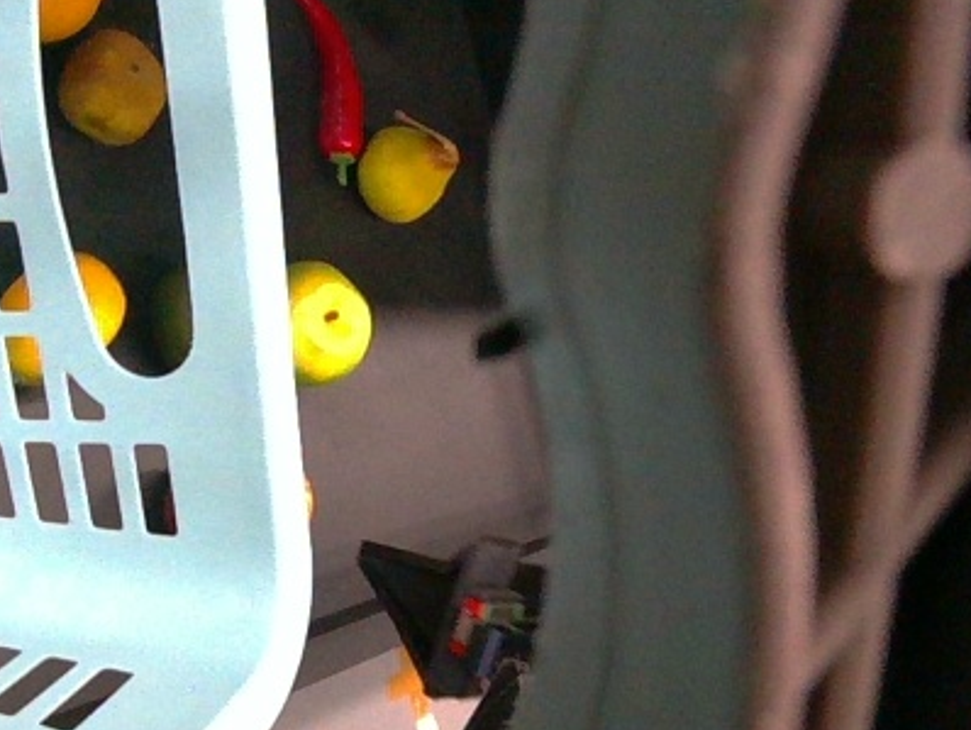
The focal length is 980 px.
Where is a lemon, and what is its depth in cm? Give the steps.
Pixel: (408, 162)
Edges: (378, 216), (429, 127)
Apparent span = √((429 - 378)² + (216 - 127)²) = 103 px
Physical span ≈ 7.6 cm
Depth = focal length × physical span / apparent span = 980 × 7.6 / 103 = 72.3 cm
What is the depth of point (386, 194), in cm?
71.5
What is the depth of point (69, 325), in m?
0.236
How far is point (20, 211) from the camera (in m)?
0.226
